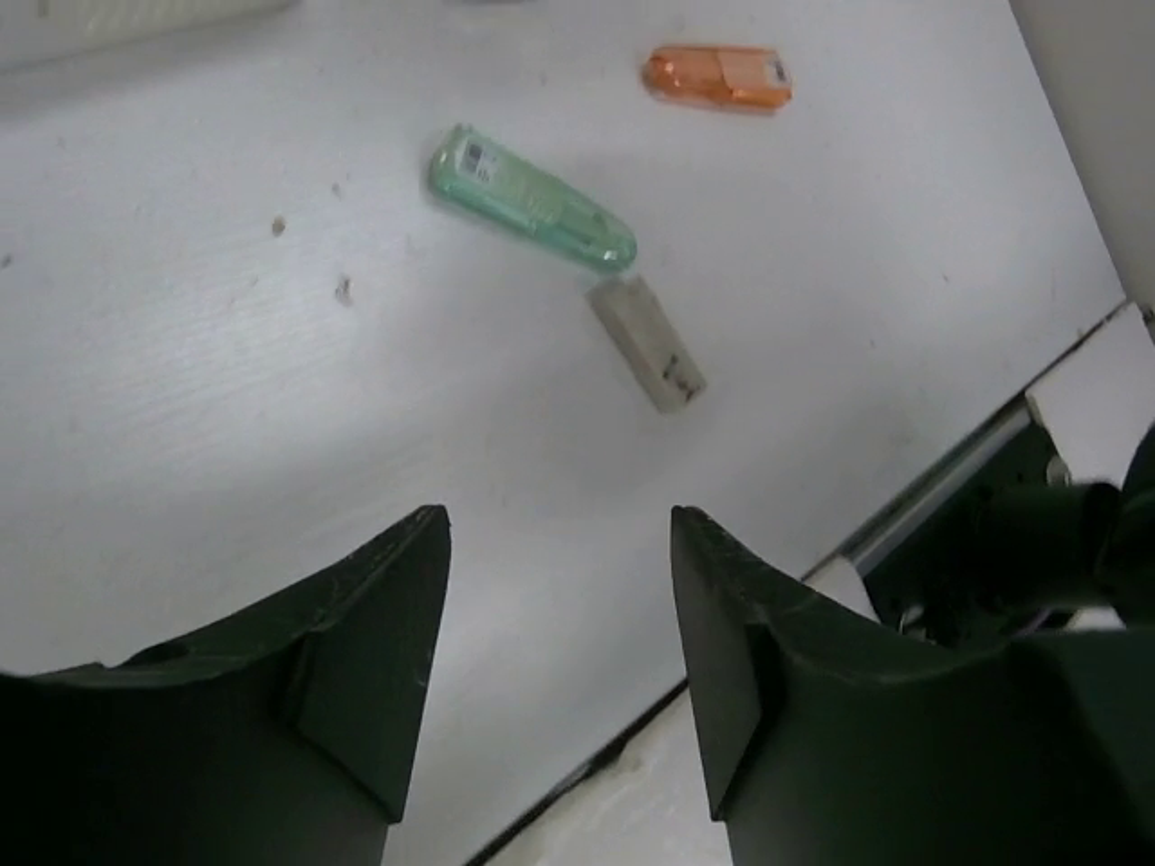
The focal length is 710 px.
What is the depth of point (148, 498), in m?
0.19
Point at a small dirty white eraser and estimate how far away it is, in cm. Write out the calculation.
Position in the image: (627, 307)
Endpoints: (625, 356), (672, 326)
Span in the image = sqrt((672 - 625)**2 + (356 - 326)**2) = 56 px
Actual span ~ 2.3 cm
Depth = focal length * actual span / span in the image = 710 * 2.3 / 56 = 29.2 cm
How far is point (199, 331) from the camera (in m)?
0.21
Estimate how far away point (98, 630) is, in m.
0.18
